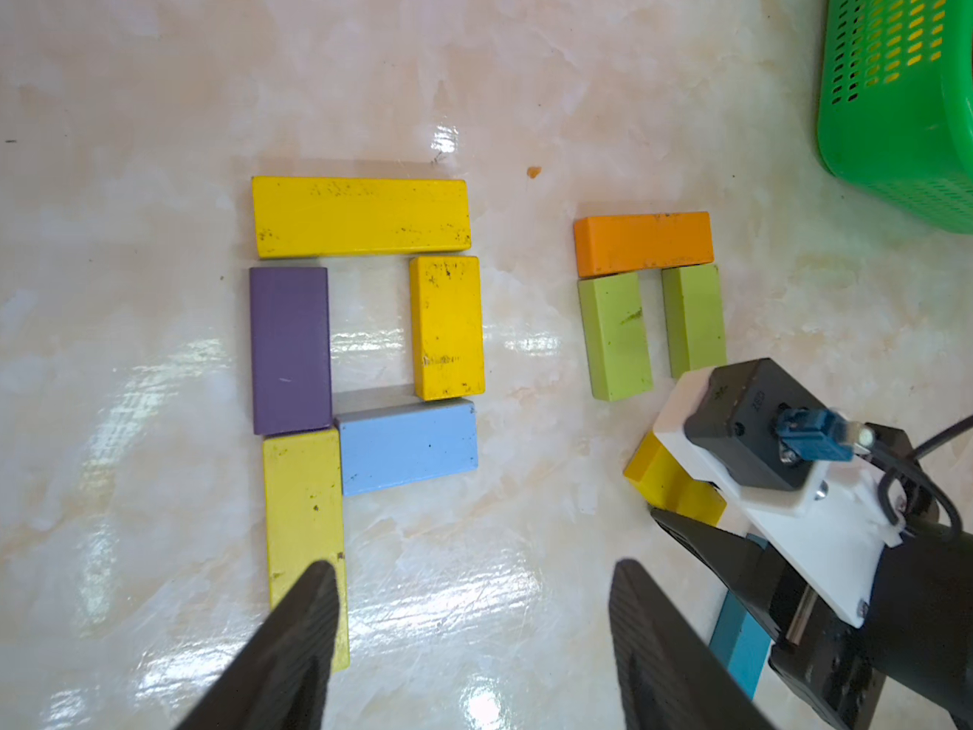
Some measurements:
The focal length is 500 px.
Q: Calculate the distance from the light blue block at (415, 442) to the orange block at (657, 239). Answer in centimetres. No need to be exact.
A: 16
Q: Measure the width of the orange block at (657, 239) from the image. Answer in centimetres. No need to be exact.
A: 3
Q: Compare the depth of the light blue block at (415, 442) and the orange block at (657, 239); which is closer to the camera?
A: light blue block
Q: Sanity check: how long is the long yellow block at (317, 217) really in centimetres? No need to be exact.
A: 9
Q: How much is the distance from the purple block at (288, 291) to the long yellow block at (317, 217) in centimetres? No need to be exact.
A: 3
